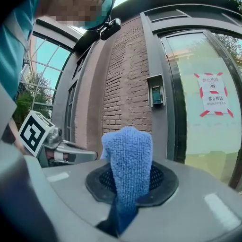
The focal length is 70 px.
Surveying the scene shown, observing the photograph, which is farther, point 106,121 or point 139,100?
point 106,121

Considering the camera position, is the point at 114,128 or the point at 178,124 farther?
the point at 114,128

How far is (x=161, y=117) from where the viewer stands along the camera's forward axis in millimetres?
505

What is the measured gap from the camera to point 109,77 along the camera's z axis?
1.148 metres

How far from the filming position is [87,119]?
3.404 ft

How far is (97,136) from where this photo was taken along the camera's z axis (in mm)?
1140

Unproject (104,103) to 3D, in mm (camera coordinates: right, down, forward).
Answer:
(-268, -285, 1153)

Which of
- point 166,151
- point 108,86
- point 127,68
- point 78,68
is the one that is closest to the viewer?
point 166,151

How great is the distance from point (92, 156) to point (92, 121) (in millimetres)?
977

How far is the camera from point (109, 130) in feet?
3.415

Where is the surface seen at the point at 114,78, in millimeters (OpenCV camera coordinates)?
(-113, -682, 1057)

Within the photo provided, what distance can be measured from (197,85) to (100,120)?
1336 mm

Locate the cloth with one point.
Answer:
(127, 160)

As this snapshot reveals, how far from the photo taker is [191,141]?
45.2 cm

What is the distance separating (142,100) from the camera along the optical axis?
743 mm

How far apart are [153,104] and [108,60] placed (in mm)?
1410

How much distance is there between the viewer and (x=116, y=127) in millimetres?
952

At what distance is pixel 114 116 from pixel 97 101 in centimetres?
42.8
